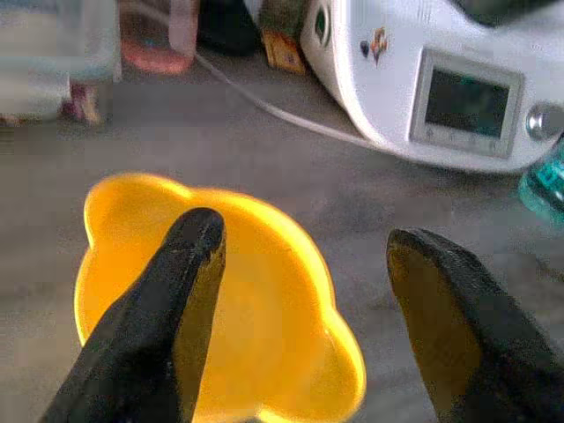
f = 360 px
- viewer distance to the surface at (x=31, y=388): 153 mm
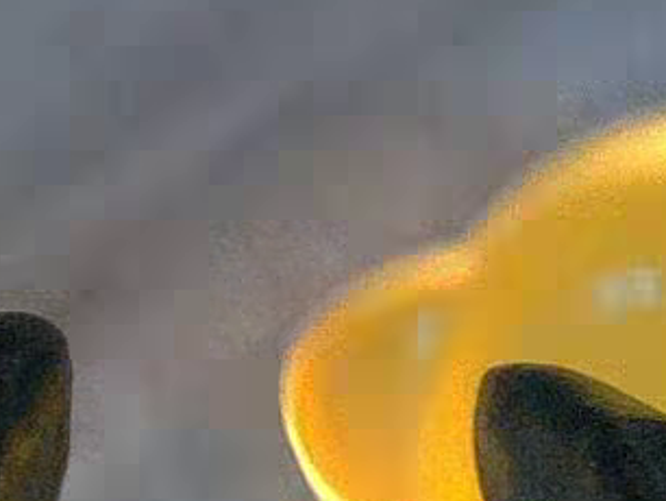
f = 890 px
- viewer distance to the surface at (x=55, y=20): 262 mm
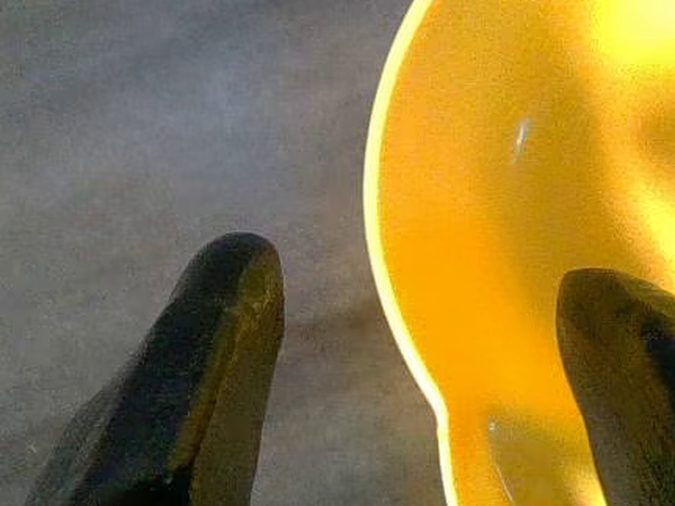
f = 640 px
- viewer distance to the surface at (x=193, y=55): 164 mm
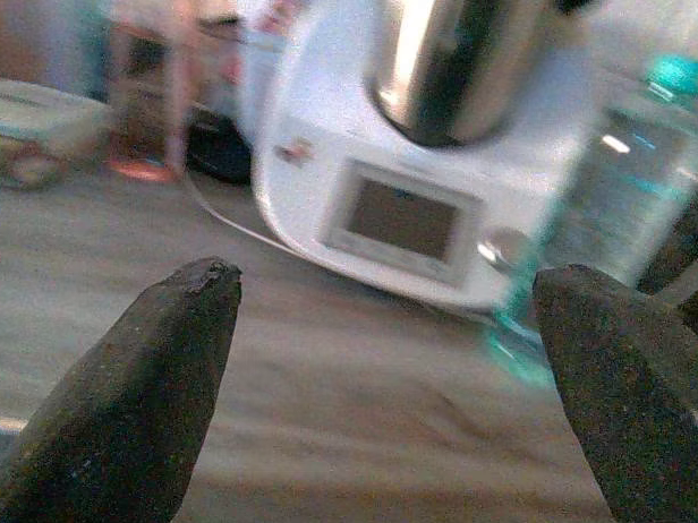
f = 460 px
- viewer distance to the surface at (x=296, y=110): 404 mm
